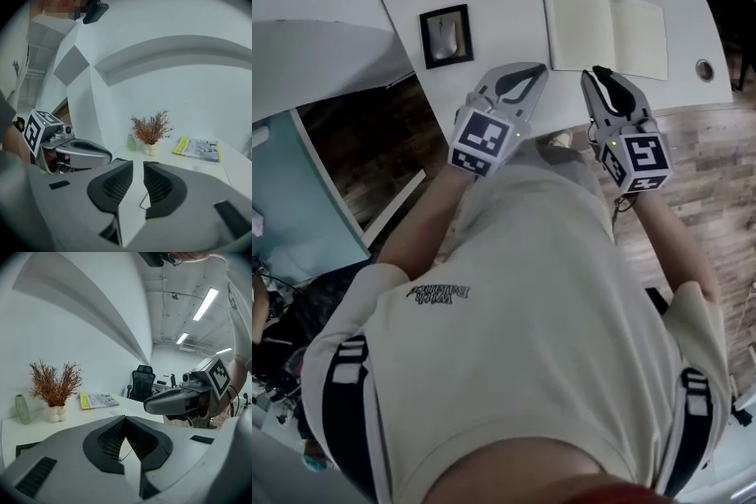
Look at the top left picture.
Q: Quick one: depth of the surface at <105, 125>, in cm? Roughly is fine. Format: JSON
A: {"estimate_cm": 55}
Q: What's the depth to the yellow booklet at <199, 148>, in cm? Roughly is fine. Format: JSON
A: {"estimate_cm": 29}
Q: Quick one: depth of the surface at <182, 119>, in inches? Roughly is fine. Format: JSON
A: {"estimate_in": 17}
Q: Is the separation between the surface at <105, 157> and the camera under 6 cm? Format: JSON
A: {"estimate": false}
